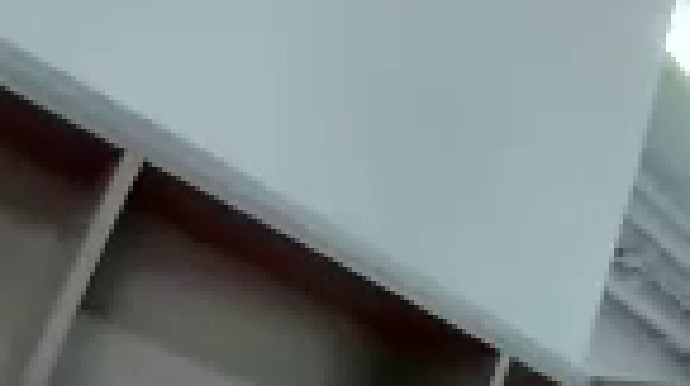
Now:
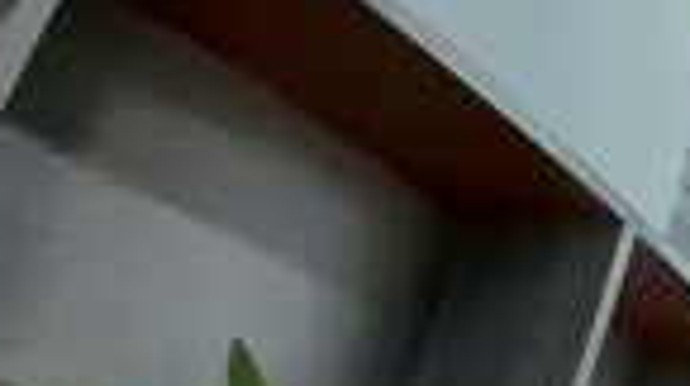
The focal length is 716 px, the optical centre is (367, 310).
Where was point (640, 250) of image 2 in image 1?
[517, 373]
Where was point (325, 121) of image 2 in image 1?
[284, 284]
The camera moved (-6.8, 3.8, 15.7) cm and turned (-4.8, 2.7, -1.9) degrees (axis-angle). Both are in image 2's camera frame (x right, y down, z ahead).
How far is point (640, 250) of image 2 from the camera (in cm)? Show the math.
Same point in image 1: (517, 373)
Lens distortion: too large to triangulate
Depth by eye ≈ 41.5 cm
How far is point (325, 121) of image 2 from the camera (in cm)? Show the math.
Same point in image 1: (284, 284)
Lens distortion: small
Corrected for the turn = (284, 284) rotated by (4.8, -2.7, 1.9) degrees = (251, 220)
Shift in y = 220 - 121 = 99 px
Pixels from centre = 220 - 310 = -90 px
Depth = (focal length * move down - pixels from centre * move ahead) / shift = (716 * 3.8 - (-90) * 15.7) / 99 = (2720.8 - (-1413)) / 99 = 4133.8 / 99 = 41.8 cm
